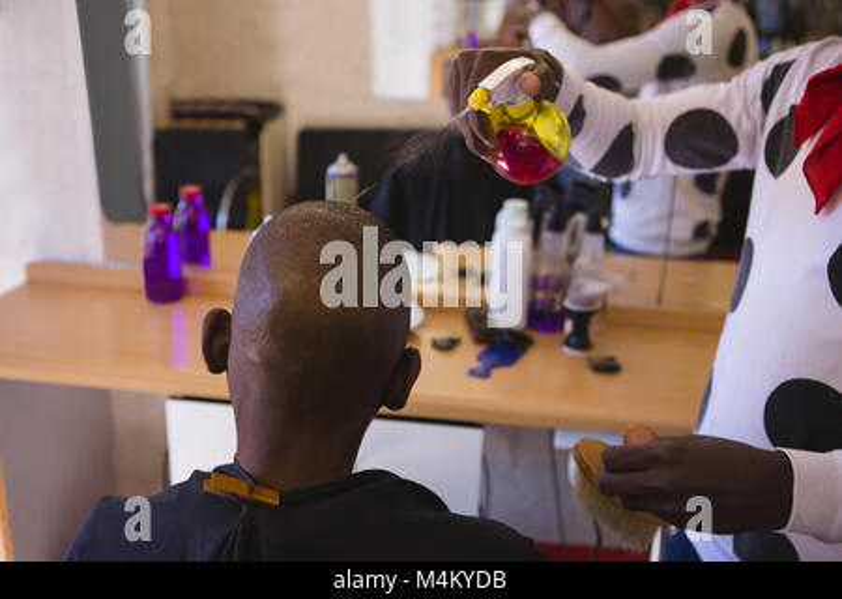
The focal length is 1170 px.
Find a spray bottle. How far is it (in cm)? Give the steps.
Location: (522, 126)
Edge pixels: (496, 70), (547, 178)
Apparent span = √((547 - 496)² + (178 - 70)²) = 119 px
Physical span ≈ 11.3 cm
Depth = focal length · physical span / apparent span = 1170 · 11.3 / 119 = 111.1 cm
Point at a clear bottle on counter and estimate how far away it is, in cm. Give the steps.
Location: (549, 276)
Edge pixels: (545, 332), (554, 204)
Apparent span = √((554 - 545)² + (332 - 204)²) = 128 px
Physical span ≈ 18.5 cm
Depth = focal length · physical span / apparent span = 1170 · 18.5 / 128 = 169.1 cm
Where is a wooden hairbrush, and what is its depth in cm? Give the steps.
Location: (610, 506)
Edge pixels: (582, 438), (638, 549)
Apparent span = √((638 - 582)² + (549 - 438)²) = 124 px
Physical span ≈ 12.0 cm
Depth = focal length · physical span / apparent span = 1170 · 12.0 / 124 = 113.2 cm
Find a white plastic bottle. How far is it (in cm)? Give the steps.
Location: (509, 266)
Edge pixels: (506, 328), (515, 199)
Apparent span = √((515 - 506)² + (328 - 199)²) = 129 px
Physical span ≈ 18.5 cm
Depth = focal length · physical span / apparent span = 1170 · 18.5 / 129 = 167.8 cm
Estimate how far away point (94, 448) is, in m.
1.923
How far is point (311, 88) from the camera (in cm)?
211.8
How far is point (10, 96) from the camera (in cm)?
166.9
